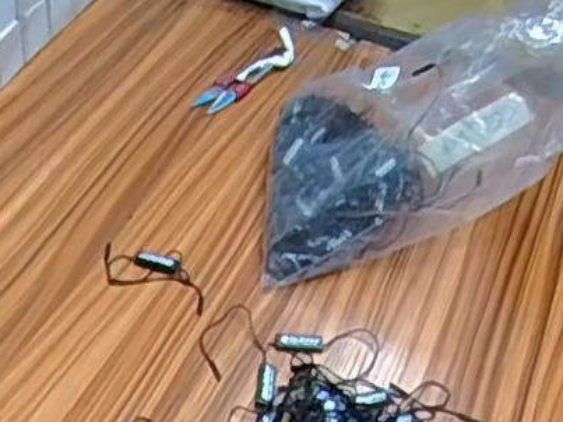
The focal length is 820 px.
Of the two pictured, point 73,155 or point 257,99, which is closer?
point 73,155

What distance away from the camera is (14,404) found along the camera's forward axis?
43.6 cm

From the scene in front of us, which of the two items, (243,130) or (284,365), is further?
(243,130)

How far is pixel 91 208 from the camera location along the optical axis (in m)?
0.546

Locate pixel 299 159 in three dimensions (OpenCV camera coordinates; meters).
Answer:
(0.012, -0.035, 0.567)

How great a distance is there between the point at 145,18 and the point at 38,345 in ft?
1.193

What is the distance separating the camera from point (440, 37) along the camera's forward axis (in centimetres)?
52.1

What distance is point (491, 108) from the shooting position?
57.0 cm

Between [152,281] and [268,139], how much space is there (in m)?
0.149

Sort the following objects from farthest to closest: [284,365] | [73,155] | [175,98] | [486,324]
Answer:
1. [175,98]
2. [73,155]
3. [486,324]
4. [284,365]

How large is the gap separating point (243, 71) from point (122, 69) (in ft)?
0.335

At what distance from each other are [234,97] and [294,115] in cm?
7.6

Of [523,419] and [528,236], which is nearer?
[523,419]

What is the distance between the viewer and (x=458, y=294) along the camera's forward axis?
0.540 meters

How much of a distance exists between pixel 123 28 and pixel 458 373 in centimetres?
41.4

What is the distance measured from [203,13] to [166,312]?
1.128 feet

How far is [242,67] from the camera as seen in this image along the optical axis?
2.208 ft

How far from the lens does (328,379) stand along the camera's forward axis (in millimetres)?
473

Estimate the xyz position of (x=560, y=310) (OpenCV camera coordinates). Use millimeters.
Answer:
(176, 63, 541)

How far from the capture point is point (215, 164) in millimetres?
595

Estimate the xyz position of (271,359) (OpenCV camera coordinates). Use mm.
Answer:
(-6, 86, 479)

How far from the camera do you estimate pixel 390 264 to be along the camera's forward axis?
535 mm

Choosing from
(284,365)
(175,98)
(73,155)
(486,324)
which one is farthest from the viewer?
(175,98)
